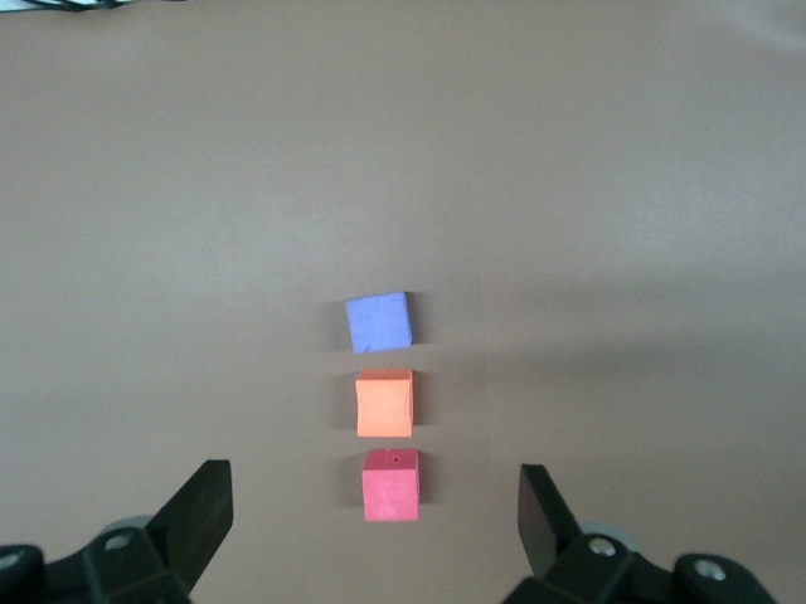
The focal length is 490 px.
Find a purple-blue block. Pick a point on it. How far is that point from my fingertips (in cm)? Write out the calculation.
Where the fingertips would meet: pixel (376, 491), depth ≈ 16.4 cm
Purple-blue block: pixel (379, 317), depth ≈ 52.4 cm
Ahead = object depth - fingertip depth = 52.4 - 16.4 = 36.0 cm
Right of the fingertips ≈ -1.9 cm
Down from the fingertips ≈ -5.1 cm
Total distance = sqrt(ahead^2 + right^2 + down^2) = sqrt(36.0^2 + (-1.9)^2 + (-5.1)^2) = 36.4 cm
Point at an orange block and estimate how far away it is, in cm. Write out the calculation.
Location: (384, 390)
Edge pixels: (358, 403), (412, 403)
Apparent size = 412 - 358 = 54 px
Actual size ≈ 6.0 cm
Distance from the camera = focal length * actual size / apparent size = 490 * 6.0 / 54 = 54.4 cm
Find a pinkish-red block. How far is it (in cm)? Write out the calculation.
Location: (391, 475)
Edge pixels: (391, 449), (391, 521)
Apparent size = 521 - 449 = 72 px
Actual size ≈ 8.0 cm
Distance from the camera = focal length * actual size / apparent size = 490 * 8.0 / 72 = 54.4 cm
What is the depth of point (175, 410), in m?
0.607
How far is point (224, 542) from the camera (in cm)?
61.9
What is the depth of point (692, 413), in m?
0.574
